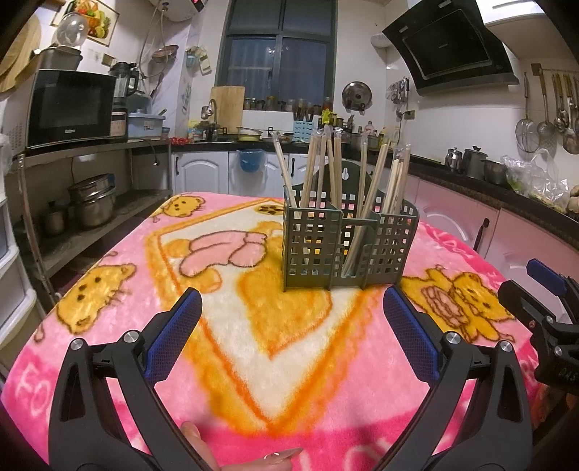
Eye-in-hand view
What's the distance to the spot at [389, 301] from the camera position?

100 mm

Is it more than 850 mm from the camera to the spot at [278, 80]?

yes

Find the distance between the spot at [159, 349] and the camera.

62 mm

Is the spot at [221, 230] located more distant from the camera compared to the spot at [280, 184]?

no

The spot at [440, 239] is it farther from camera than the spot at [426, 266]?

yes

